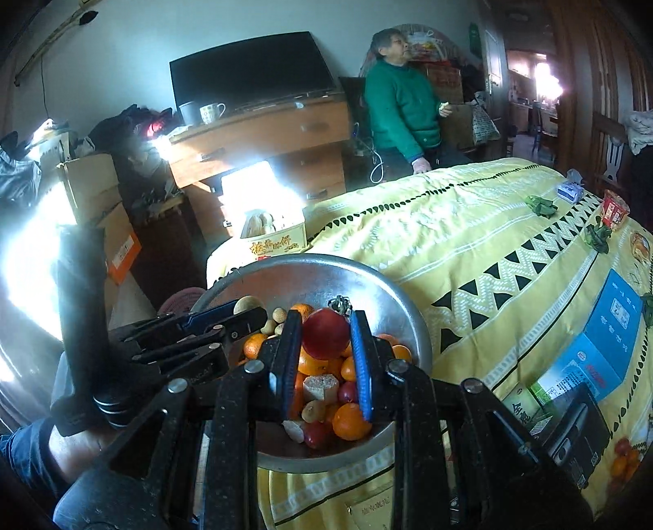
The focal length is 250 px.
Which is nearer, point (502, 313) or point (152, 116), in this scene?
point (502, 313)

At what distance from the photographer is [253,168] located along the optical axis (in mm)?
614

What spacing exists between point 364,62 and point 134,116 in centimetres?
143.1

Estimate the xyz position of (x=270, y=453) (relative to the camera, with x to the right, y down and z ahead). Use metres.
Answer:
(-0.044, 0.166, 0.163)

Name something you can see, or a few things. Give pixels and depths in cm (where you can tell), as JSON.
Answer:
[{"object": "bowl", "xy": [327, 273], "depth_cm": 35.5}, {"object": "blue box", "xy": [604, 347]}, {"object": "red apple", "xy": [325, 333], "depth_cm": 11.5}]

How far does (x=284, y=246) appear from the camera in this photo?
1.597 ft

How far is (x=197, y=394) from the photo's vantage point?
68 mm

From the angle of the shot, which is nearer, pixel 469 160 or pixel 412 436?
pixel 412 436

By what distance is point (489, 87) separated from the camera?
1.306 meters

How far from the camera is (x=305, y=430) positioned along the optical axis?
203 millimetres

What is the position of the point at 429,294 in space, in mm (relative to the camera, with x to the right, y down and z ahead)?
(171, 56, 369)

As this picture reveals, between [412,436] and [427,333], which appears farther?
[427,333]

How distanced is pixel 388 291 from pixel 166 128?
1270mm

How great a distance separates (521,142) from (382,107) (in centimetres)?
354.8

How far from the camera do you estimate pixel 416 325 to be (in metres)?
0.265

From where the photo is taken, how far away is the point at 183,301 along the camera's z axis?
3.577ft

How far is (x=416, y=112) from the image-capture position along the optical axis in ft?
3.277

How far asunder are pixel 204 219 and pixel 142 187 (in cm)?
36.2
